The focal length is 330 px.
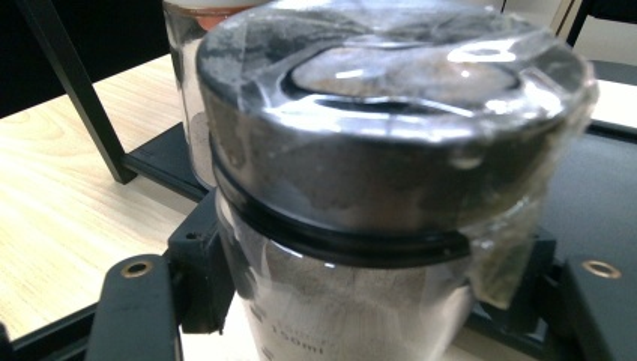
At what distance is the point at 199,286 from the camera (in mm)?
77

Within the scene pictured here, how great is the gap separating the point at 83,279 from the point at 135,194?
0.192ft

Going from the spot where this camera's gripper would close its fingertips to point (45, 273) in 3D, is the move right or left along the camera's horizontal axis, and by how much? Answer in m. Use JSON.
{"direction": "left", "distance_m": 0.140}

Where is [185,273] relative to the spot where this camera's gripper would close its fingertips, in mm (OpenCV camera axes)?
(-40, 15, -37)

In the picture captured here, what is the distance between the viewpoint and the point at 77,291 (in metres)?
0.151

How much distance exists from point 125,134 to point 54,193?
0.065 m

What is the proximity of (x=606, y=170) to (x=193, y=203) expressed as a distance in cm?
25.2

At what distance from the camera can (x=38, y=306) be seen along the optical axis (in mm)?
144

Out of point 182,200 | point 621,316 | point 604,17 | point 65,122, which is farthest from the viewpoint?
point 604,17

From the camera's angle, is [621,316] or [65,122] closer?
[621,316]

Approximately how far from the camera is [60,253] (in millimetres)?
166

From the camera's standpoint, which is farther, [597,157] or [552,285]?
[597,157]

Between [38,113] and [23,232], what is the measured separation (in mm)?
145

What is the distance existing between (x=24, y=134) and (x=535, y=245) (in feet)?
1.070

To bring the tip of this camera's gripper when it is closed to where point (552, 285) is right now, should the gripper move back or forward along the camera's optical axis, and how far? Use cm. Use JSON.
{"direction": "back", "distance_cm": 4.0}

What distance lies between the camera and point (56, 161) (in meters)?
0.222

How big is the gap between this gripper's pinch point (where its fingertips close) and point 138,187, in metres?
0.152

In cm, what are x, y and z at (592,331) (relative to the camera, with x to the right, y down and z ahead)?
(4.6, 2.5, 5.4)

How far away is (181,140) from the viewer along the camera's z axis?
0.214 m

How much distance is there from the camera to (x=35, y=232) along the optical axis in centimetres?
17.6

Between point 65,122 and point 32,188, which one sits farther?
point 65,122

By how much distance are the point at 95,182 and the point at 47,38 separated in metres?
0.089

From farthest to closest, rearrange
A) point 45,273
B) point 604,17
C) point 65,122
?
point 604,17
point 65,122
point 45,273

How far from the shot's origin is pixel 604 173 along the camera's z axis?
197mm

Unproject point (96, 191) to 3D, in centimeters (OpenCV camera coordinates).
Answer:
(-13.6, 0.6, 20.1)

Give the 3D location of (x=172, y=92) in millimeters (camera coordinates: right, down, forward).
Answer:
(-132, -81, 296)

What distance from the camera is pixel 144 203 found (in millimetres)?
195
